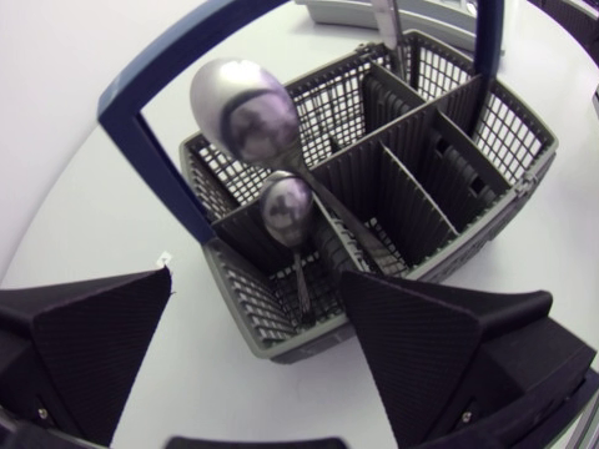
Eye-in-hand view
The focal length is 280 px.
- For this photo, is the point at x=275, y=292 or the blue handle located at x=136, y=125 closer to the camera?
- the blue handle located at x=136, y=125
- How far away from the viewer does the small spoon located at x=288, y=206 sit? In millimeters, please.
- 140 mm
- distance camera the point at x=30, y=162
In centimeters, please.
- 34.7 cm
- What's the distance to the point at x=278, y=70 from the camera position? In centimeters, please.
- 37.2 cm
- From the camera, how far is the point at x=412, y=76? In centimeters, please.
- 21.0 cm
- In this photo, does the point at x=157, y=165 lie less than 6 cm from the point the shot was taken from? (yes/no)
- no
